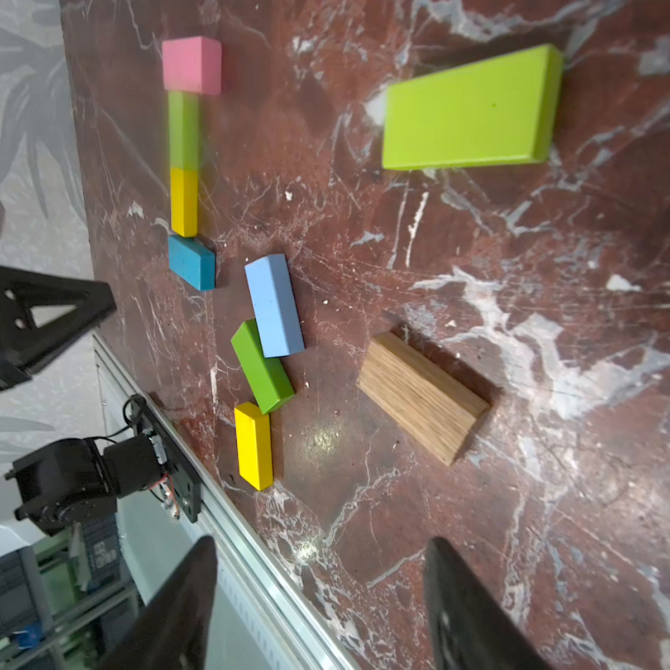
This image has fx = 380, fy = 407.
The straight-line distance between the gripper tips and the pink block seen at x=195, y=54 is 0.285 meters.
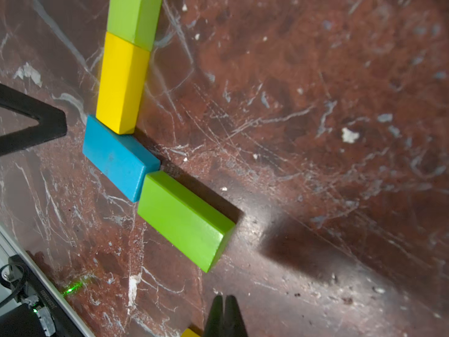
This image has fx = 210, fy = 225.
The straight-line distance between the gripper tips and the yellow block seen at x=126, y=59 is 0.132 meters.
